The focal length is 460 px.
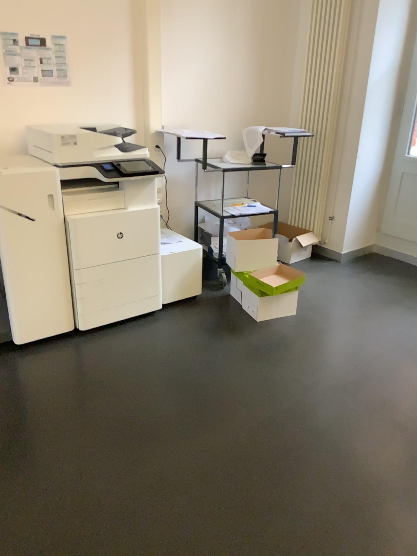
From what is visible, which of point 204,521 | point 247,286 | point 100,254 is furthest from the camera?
point 247,286

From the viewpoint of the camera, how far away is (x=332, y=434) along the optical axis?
2.08 m

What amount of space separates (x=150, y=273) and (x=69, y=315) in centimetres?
56

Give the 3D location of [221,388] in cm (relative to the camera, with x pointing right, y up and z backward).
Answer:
(7, -61, -239)

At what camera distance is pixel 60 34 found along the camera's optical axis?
292 cm

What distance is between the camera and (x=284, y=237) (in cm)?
422

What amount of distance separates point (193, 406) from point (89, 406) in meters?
0.50

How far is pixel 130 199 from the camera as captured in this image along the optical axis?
280 centimetres

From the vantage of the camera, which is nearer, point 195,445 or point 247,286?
point 195,445

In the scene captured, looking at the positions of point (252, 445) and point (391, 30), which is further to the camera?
point (391, 30)

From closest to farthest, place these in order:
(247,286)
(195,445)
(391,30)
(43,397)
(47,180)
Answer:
(195,445)
(43,397)
(47,180)
(247,286)
(391,30)

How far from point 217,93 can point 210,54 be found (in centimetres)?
30

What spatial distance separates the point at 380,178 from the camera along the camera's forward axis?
420cm

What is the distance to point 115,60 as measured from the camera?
318cm

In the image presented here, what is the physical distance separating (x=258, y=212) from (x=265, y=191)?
1.14m

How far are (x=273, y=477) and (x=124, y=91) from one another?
2.71m

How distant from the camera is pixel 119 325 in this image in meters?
2.96

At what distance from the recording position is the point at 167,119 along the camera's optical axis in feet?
11.7

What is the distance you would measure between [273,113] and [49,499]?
142 inches

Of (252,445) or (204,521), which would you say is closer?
(204,521)

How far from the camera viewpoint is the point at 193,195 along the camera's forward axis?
388cm

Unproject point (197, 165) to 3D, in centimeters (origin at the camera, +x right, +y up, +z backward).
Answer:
(-8, 88, -378)

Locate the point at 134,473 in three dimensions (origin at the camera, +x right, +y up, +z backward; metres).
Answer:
(-0.29, -0.81, -1.85)
